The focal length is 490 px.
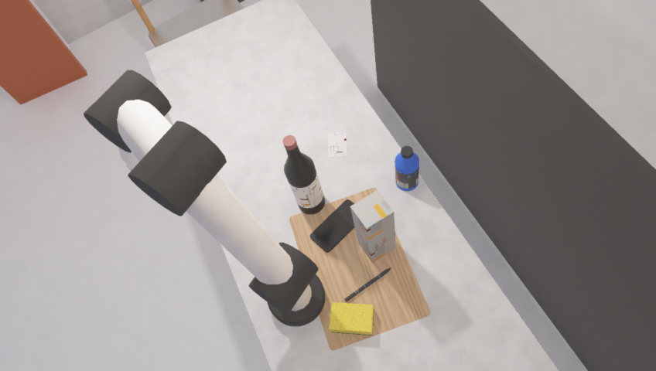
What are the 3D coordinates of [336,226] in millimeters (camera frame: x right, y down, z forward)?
(24, 108, 1306)

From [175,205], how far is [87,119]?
0.313 m

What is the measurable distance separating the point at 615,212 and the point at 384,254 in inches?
22.35

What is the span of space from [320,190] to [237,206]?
422mm

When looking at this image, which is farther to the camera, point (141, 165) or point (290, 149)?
point (290, 149)

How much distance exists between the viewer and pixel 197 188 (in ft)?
2.610

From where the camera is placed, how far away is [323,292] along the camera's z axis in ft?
3.930

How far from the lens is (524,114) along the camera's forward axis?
1368 millimetres

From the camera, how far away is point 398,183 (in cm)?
132.7

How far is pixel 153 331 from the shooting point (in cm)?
204.8

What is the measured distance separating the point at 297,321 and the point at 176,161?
56.1 cm

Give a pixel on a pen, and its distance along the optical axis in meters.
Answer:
[367, 284], 1.214 meters

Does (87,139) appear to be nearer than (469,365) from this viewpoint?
No

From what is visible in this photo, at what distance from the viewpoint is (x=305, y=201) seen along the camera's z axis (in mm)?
1275

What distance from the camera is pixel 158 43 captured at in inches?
87.97

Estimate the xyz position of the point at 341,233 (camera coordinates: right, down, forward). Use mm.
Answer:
(36, 125, 1294)

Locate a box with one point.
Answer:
[374,226]

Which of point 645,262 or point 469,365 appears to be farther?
point 645,262

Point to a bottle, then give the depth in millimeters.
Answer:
[407,169], 1244 millimeters

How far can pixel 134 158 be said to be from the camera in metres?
1.035
